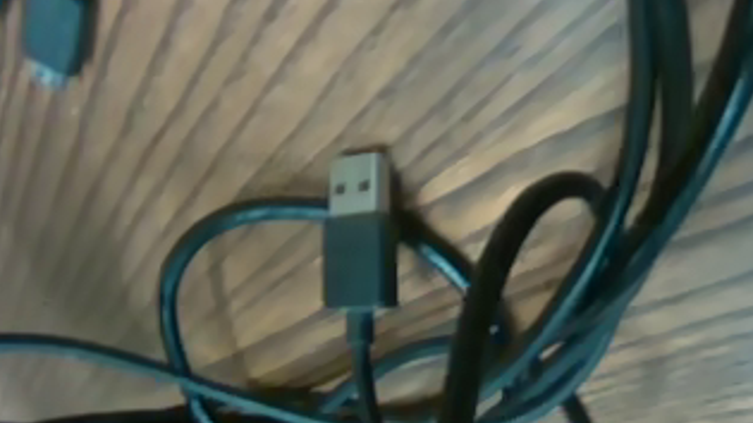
Q1. In the real world, how long is the USB plug (cm)? A rough figure will do.
A1. That's around 3 cm.

